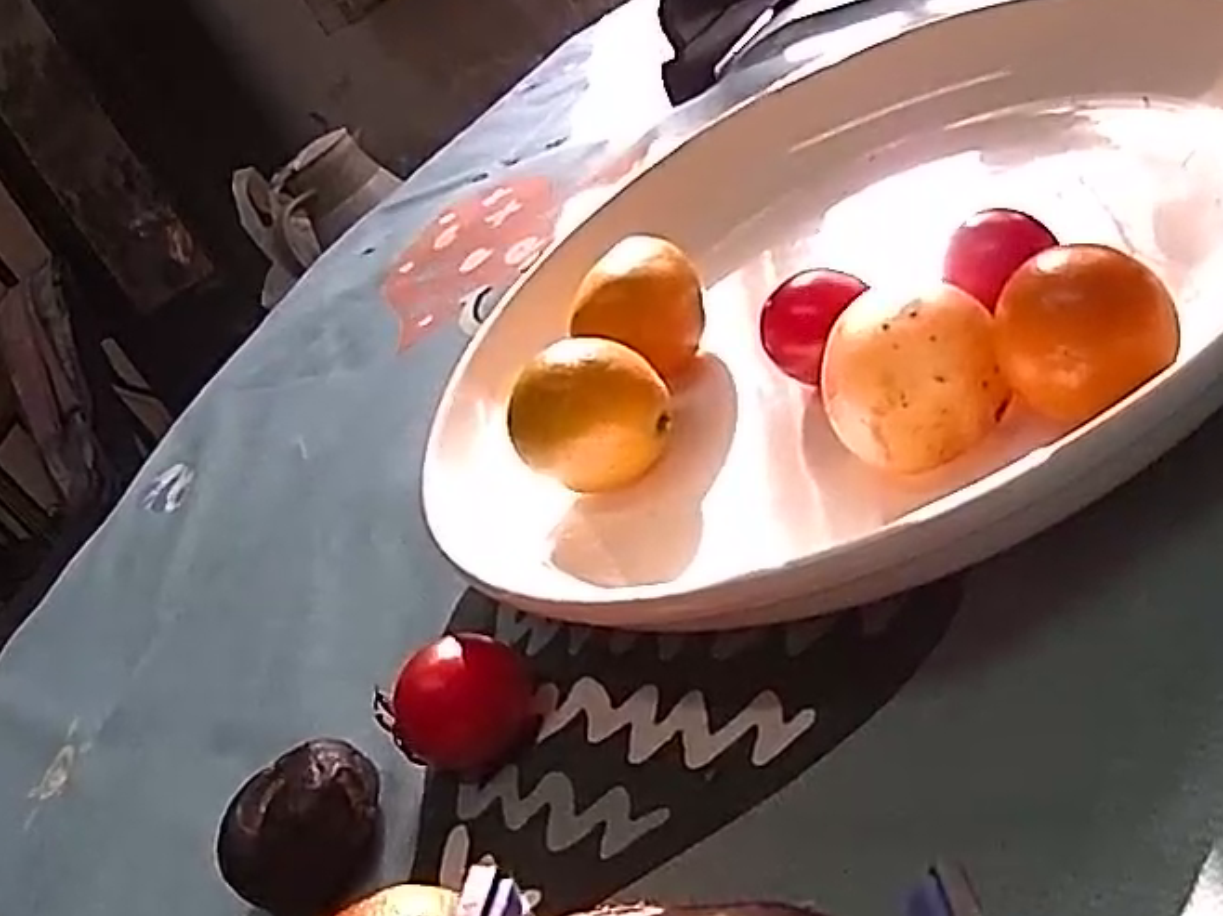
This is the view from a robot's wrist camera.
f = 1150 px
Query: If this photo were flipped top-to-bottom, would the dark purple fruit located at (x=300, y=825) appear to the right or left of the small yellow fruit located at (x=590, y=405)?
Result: left
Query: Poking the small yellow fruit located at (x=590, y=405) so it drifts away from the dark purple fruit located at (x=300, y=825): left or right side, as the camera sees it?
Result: left
